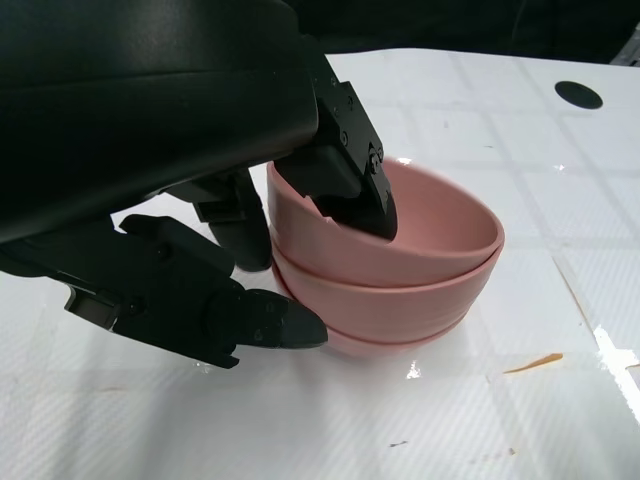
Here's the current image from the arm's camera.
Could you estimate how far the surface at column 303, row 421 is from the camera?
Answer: It's 8.4 inches away.
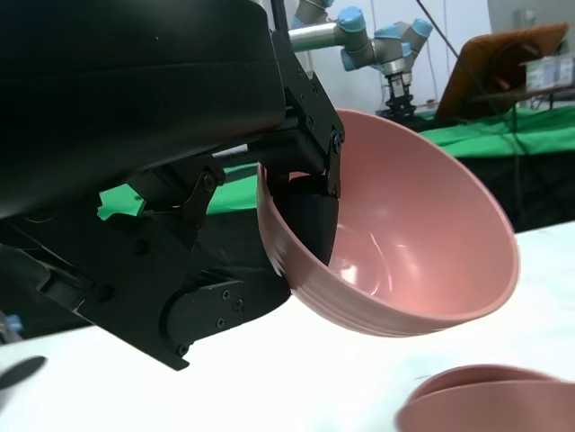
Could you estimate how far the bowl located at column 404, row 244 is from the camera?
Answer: It's 7.5 inches away.
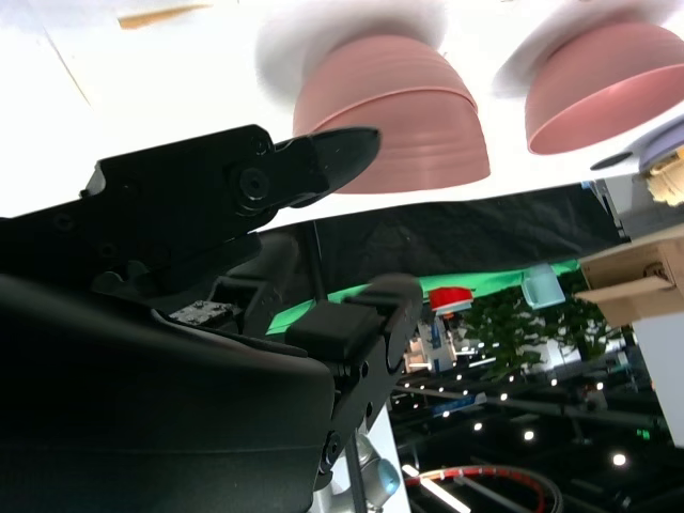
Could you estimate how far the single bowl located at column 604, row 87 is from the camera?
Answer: It's 10.5 inches away.
